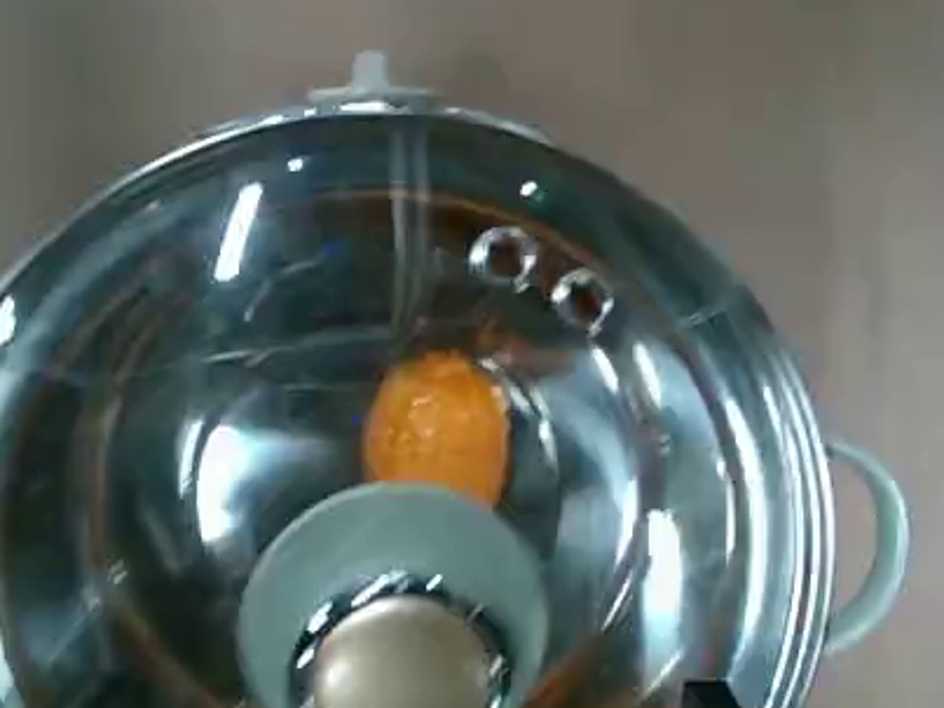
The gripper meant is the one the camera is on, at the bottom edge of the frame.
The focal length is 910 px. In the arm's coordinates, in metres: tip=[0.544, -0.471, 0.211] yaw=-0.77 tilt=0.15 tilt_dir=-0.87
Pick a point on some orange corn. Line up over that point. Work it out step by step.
Orange corn: pixel (434, 425)
Going straight down, the gripper lands at: (415, 672)
Offset right in the picture ~ 0.015 m
Offset up in the picture ~ 0.025 m
Picture right, in the arm's axes = (cos(yaw), sin(yaw)) = (cos(-0.77), sin(-0.77)) = (0.718, -0.696)
Picture up, in the arm's axes = (-sin(yaw), cos(yaw)) = (0.696, 0.718)
Move = offset right * picture right + offset up * picture up = 0.015 * (0.718, -0.696) + 0.025 * (0.696, 0.718) = (0.028, 0.008) m
Goal = tip + move = (0.544, -0.471) + (0.028, 0.008) = (0.572, -0.463) m
Distance to move = sqrt(0.028**2 + 0.008**2) = 0.029 m
Lined up before moving (within 0.02 m)? 0.029 >= 0.02, so no
